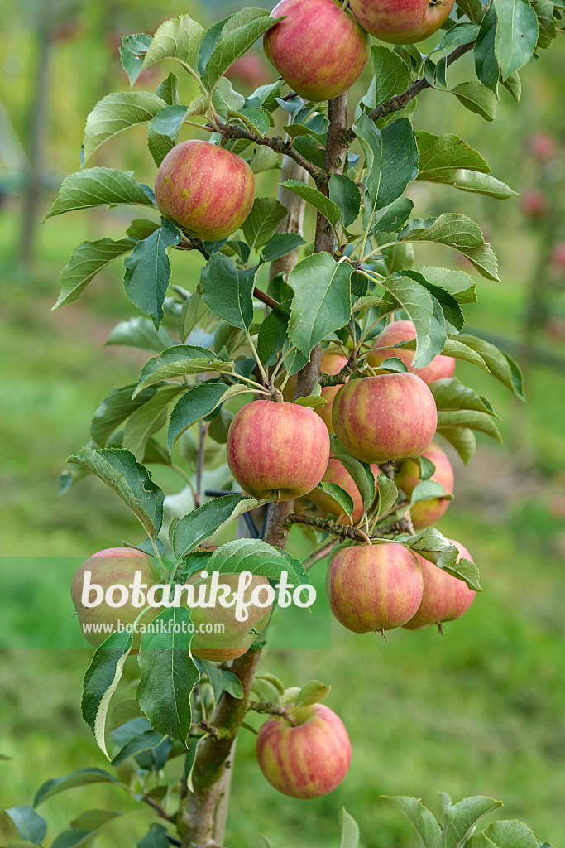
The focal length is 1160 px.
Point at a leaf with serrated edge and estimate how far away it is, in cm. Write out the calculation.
Pixel: (103, 681)
Endpoints: (98, 746), (117, 633)
Apparent size = sqrt((117 - 98)^2 + (746 - 633)^2) = 115 px
Physical size: about 8.2 cm
Distance from the camera = focal length * physical size / apparent size = 1160 * 8.2 / 115 = 82.7 cm
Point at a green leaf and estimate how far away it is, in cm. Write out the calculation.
Pixel: (168, 674)
Endpoints: (168, 735), (169, 608)
Apparent size = sqrt((169 - 168)^2 + (735 - 608)^2) = 127 px
Physical size: about 8.7 cm
Distance from the camera = focal length * physical size / apparent size = 1160 * 8.7 / 127 = 79.5 cm
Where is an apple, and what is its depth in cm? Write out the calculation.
Pixel: (277, 450)
Endpoints: (228, 431), (325, 468)
Apparent size = sqrt((325 - 228)^2 + (468 - 431)^2) = 104 px
Physical size: about 7.7 cm
Distance from the camera = focal length * physical size / apparent size = 1160 * 7.7 / 104 = 85.9 cm
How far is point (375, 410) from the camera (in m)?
0.88
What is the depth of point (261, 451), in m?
0.85
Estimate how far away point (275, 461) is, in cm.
84.7
